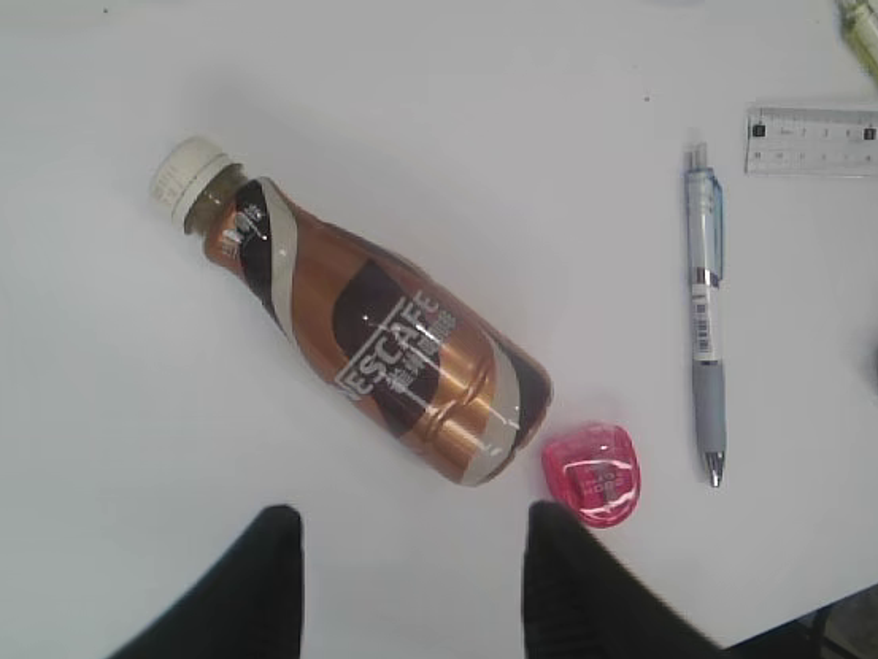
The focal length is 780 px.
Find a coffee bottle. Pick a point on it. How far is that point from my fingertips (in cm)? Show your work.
Where the fingertips would meet: at (415, 561), depth ≈ 12.0 cm
Coffee bottle: at (385, 334), depth ≈ 27.4 cm
Ahead = object depth - fingertip depth = 27.4 - 12.0 = 15.4 cm
Right of the fingertips ≈ -0.8 cm
Down from the fingertips ≈ -3.9 cm
Distance = √(ahead² + right² + down²) = √(15.4² + (-0.8)² + (-3.9)²) = 15.9 cm
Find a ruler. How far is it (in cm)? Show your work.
Pixel: (789, 142)
Edge pixels: (826, 174), (829, 109)
Span in pixels = √((829 - 826)² + (174 - 109)²) = 65 px
True span ≈ 2.8 cm
Depth = focal length × true span / span in pixels = 780 × 2.8 / 65 = 33.6 cm
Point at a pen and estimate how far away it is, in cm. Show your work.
Pixel: (705, 205)
Edge pixels: (702, 143), (714, 486)
Span in pixels = √((714 - 702)² + (486 - 143)²) = 343 px
True span ≈ 15.0 cm
Depth = focal length × true span / span in pixels = 780 × 15.0 / 343 = 34.1 cm
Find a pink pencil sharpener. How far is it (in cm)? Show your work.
Pixel: (593, 467)
Edge pixels: (579, 431), (611, 526)
Span in pixels = √((611 - 579)² + (526 - 431)²) = 100 px
True span ≈ 4.1 cm
Depth = focal length × true span / span in pixels = 780 × 4.1 / 100 = 32.0 cm
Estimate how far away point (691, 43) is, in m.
0.34
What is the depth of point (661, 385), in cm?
34.7
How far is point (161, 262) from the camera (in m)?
0.32
